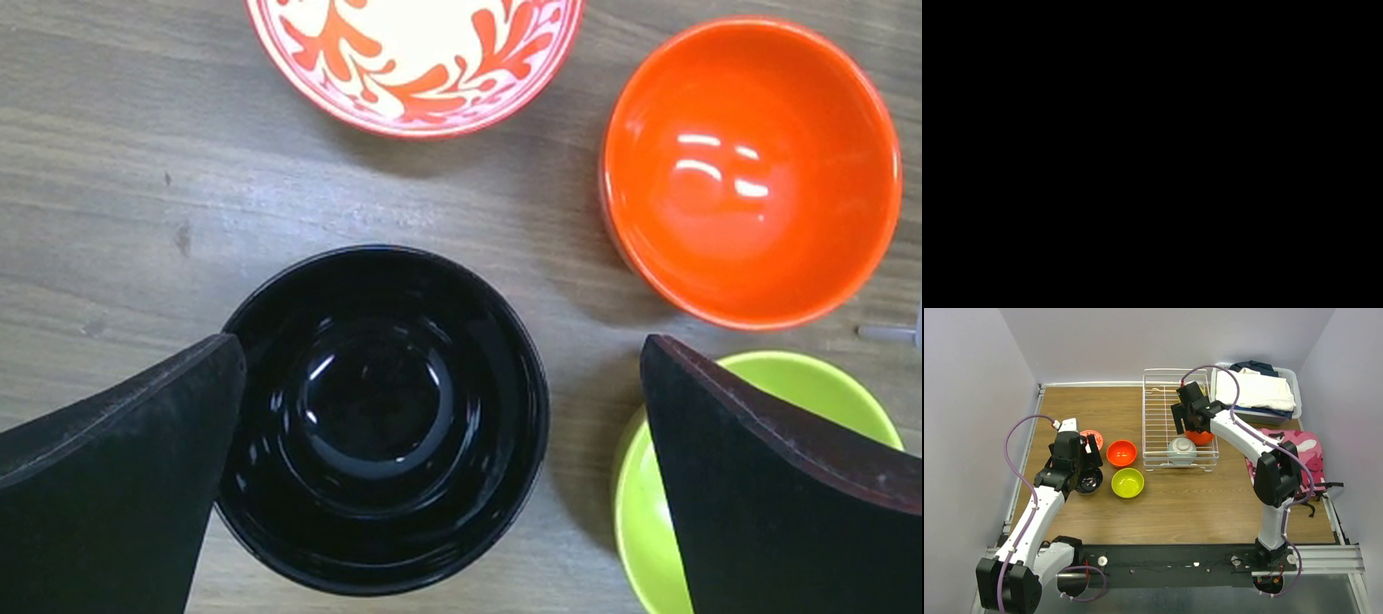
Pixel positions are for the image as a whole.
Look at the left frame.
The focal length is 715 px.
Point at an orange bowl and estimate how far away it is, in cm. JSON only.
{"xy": [751, 169], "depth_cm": 28.0}
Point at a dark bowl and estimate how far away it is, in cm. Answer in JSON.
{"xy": [384, 420], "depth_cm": 26.9}
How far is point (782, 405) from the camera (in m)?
0.102
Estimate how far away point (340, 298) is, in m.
0.254
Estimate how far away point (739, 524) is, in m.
0.098
